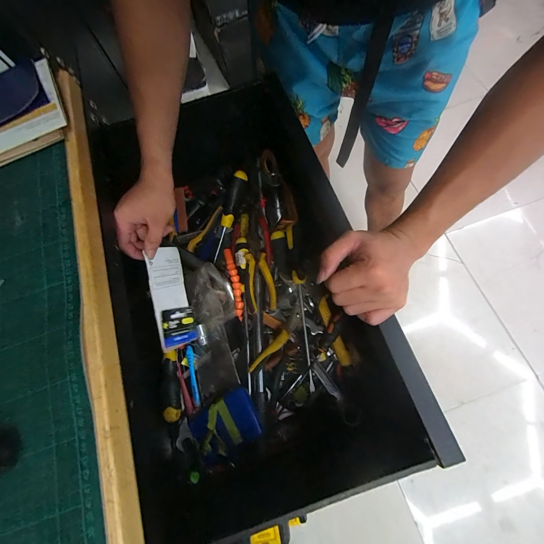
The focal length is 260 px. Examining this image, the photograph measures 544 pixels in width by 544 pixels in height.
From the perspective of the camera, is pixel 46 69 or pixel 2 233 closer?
pixel 2 233

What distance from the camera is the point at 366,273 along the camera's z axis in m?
0.273

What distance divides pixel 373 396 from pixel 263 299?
243 mm

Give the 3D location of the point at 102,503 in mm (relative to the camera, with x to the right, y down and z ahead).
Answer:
(-137, 186, 213)

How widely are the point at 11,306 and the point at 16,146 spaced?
0.658 feet

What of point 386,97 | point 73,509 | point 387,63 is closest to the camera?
point 73,509

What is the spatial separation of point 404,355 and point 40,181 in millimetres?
476

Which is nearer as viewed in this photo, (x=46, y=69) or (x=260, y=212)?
(x=46, y=69)

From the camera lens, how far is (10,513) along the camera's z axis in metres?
0.211

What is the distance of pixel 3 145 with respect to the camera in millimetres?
322

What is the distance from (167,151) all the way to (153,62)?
103 mm

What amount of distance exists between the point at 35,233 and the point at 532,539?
1453 mm

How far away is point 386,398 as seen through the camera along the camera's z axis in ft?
1.324

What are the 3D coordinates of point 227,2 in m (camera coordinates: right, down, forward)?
(-0.197, -1.198, 1.176)

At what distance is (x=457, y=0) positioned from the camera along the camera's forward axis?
37.9cm

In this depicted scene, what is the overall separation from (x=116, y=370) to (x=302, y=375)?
315mm

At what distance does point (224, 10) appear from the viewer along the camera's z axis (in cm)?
119.0

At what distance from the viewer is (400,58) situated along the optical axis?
426mm

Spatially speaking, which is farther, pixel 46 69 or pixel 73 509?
pixel 46 69

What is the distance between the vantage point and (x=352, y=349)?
1.528ft

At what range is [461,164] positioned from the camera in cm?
28.7

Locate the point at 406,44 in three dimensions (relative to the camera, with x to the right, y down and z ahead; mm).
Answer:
(208, -352, 411)

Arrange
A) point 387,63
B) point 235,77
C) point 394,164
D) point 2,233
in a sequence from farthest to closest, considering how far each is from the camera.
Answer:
point 235,77 → point 394,164 → point 387,63 → point 2,233
